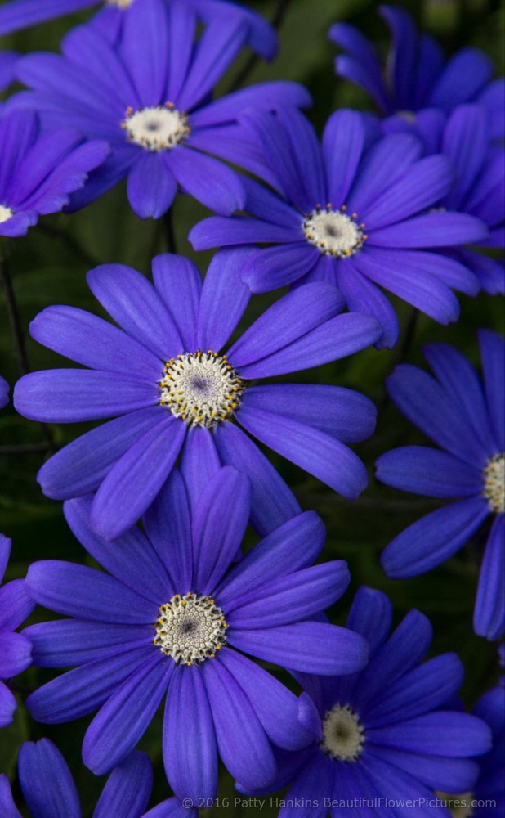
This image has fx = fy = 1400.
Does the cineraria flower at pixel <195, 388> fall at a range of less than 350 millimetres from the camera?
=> yep
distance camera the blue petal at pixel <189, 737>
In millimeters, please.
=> 194 millimetres, roughly.
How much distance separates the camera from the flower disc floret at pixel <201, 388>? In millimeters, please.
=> Approximately 208 millimetres.
